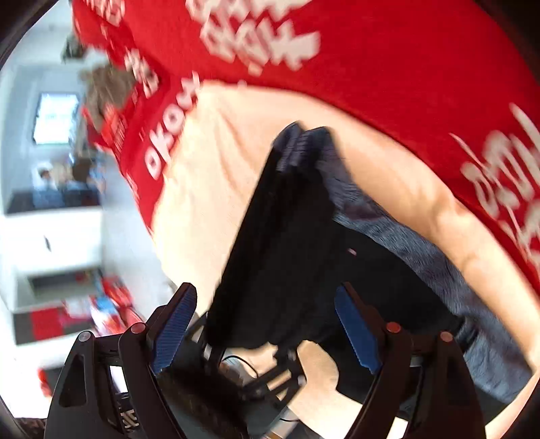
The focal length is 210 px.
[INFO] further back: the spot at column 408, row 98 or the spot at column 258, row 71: spot at column 258, row 71
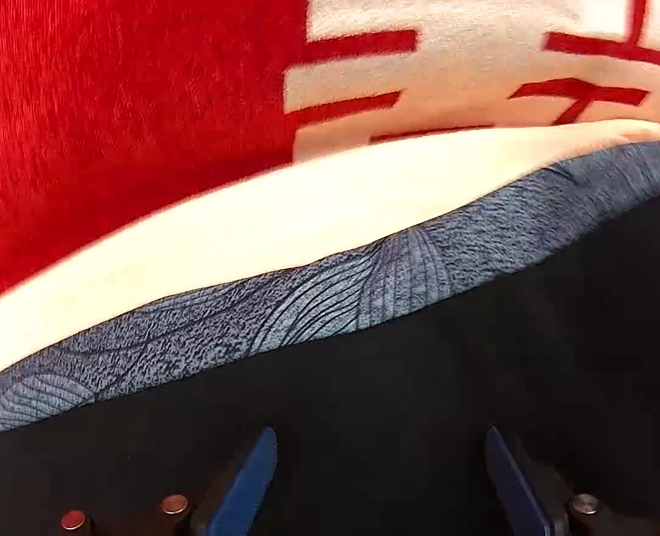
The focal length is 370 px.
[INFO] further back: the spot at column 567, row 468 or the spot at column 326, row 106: spot at column 326, row 106
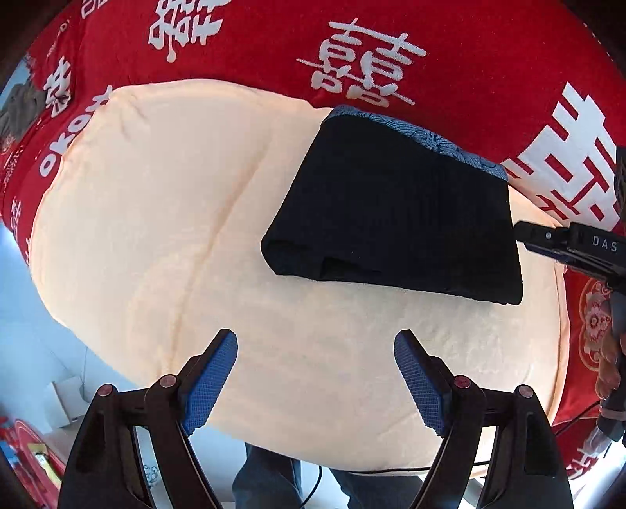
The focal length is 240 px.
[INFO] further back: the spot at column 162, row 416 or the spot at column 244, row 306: spot at column 244, row 306
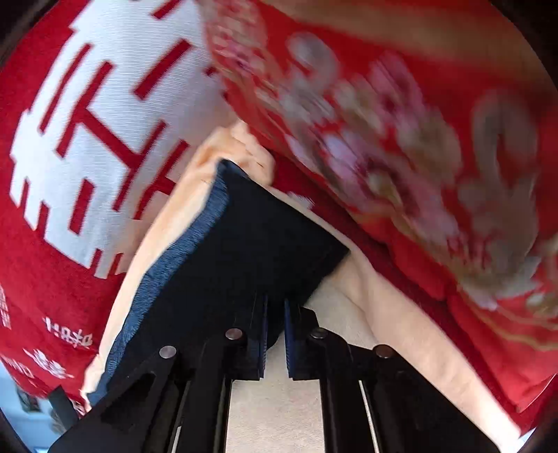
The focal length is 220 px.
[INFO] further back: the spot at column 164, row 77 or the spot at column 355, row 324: spot at column 164, row 77
